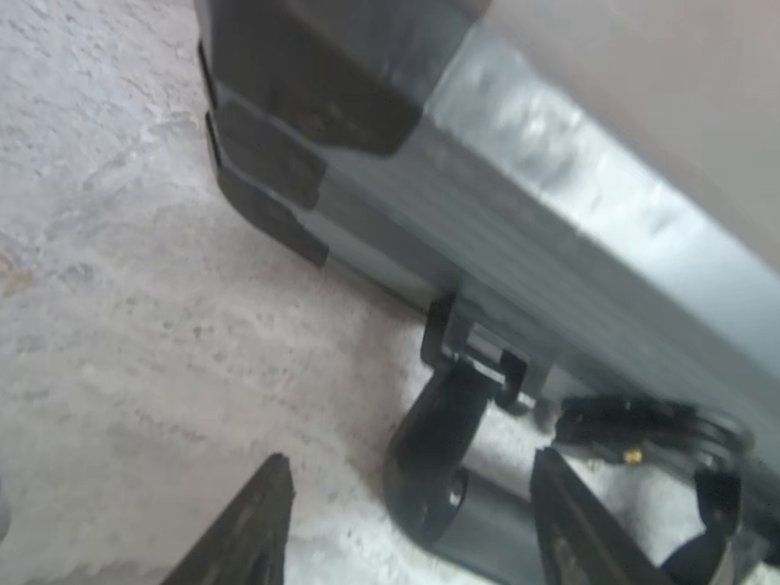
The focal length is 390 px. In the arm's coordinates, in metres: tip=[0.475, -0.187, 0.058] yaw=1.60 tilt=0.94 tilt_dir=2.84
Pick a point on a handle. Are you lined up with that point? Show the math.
Handle: at (433, 433)
Spot straight below the gripper: (383, 461)
Error right in the picture ≈ 0.012 m
Error up in the picture ≈ 0.007 m
Picture right, in the arm's axes = (cos(yaw), sin(yaw)) = (cos(1.60), sin(1.60)) = (-0.029, 1.000)
Picture up, in the arm's axes = (-sin(yaw), cos(yaw)) = (-1.000, -0.029)
Move = error right × picture right + error up × picture up = 0.012 × (-0.029, 1.000) + 0.007 × (-1.000, -0.029) = (-0.007, 0.012) m
Target = tip + move = (0.475, -0.187) + (-0.007, 0.012) = (0.468, -0.175) m
Length of the move = √((-0.007)² + 0.012²) = 0.014 m
Lined up (within 0.02 m)? 0.014 < 0.02, so yes
